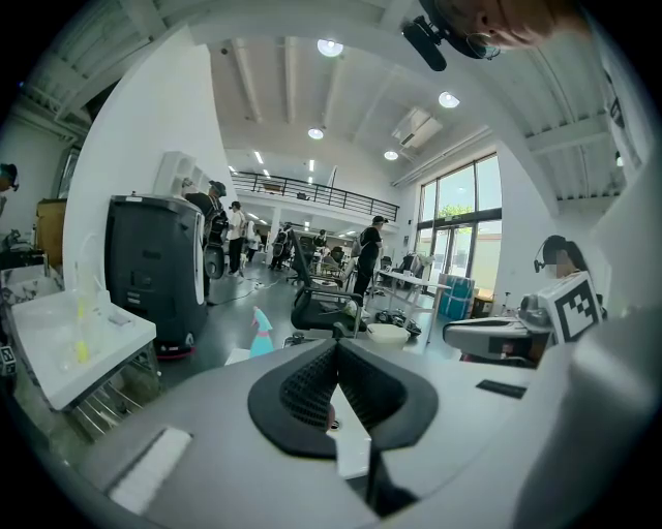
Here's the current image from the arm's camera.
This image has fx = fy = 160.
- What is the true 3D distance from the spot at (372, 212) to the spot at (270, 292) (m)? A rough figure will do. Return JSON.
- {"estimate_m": 5.0}
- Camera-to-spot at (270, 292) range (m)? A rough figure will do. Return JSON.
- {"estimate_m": 2.6}
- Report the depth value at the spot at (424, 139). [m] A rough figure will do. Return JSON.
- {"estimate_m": 3.8}
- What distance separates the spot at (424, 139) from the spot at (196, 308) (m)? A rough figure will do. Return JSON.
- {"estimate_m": 6.6}
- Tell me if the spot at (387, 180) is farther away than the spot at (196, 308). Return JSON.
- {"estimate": true}
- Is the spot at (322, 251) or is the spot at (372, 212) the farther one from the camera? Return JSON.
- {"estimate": "spot at (372, 212)"}
